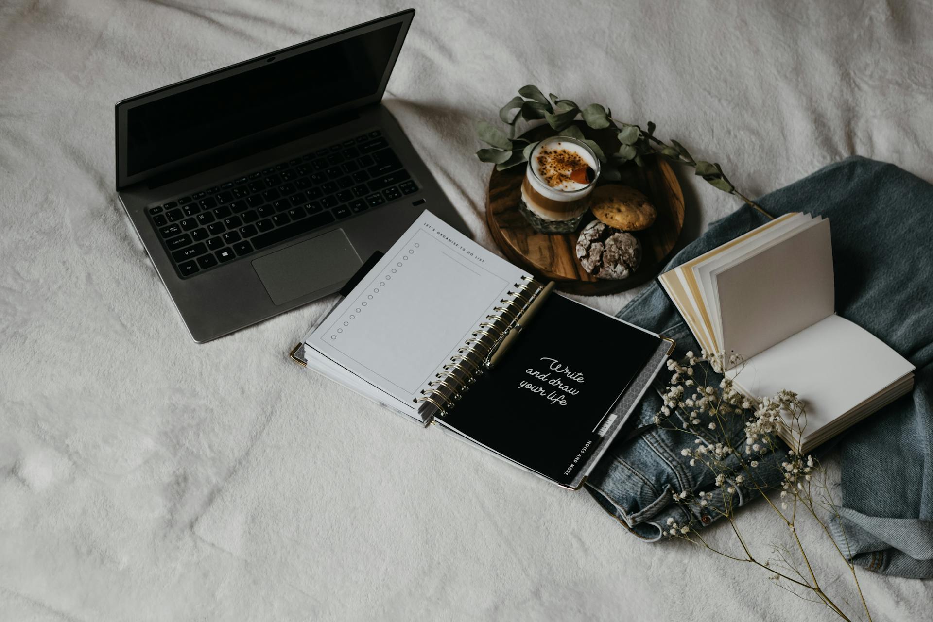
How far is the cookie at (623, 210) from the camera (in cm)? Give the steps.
Edge pixels: (591, 198), (655, 219)
Actual span ≈ 8.3 cm
Span in the image = √((655 - 591)² + (219 - 198)²) = 67 px
Focal length ≈ 750 px
Depth = focal length × actual span / span in the image = 750 × 8.3 / 67 = 92.9 cm
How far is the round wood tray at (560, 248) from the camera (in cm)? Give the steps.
Edge pixels: (485, 217), (684, 217)
Actual span ≈ 24.8 cm
Span in the image = 684 - 485 = 199 px
Depth = focal length × actual span / span in the image = 750 × 24.8 / 199 = 93.5 cm
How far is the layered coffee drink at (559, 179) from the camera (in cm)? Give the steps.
Edge pixels: (559, 135), (559, 234)
Actual span ≈ 11.6 cm
Span in the image = 234 - 135 = 99 px
Depth = focal length × actual span / span in the image = 750 × 11.6 / 99 = 87.9 cm
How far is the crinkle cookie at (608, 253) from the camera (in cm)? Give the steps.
Edge pixels: (577, 240), (638, 265)
Actual span ≈ 7.9 cm
Span in the image = √((638 - 577)² + (265 - 240)²) = 66 px
Depth = focal length × actual span / span in the image = 750 × 7.9 / 66 = 89.8 cm
